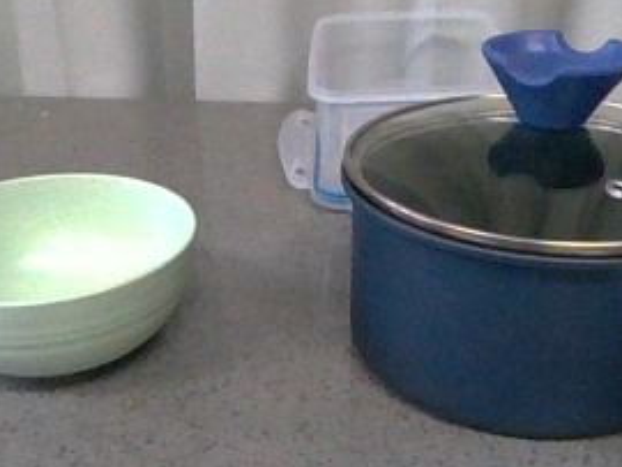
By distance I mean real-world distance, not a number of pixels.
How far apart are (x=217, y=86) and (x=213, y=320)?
0.36 metres

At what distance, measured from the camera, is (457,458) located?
34.5 centimetres

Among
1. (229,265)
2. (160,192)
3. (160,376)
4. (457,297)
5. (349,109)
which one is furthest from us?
(349,109)

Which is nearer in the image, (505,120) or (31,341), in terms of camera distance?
(31,341)

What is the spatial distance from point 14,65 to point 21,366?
482 millimetres

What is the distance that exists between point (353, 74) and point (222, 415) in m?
0.43

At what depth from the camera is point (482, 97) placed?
44.9 cm

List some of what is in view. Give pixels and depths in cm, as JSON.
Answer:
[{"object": "green bowl", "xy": [40, 270], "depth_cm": 45.5}]

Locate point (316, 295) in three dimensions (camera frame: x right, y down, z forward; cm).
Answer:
(0.3, 3.2, 46.7)

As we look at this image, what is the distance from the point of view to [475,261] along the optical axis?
1.071 ft

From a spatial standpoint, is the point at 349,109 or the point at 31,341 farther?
the point at 349,109

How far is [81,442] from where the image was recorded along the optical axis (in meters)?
0.36

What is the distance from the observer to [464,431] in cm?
36.1

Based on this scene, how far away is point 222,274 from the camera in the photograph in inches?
19.15

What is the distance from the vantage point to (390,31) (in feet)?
2.41

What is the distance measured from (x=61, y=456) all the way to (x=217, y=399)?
0.07 m

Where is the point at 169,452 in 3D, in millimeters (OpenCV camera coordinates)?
(-55, 85, 351)

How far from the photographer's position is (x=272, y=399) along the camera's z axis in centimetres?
38.3
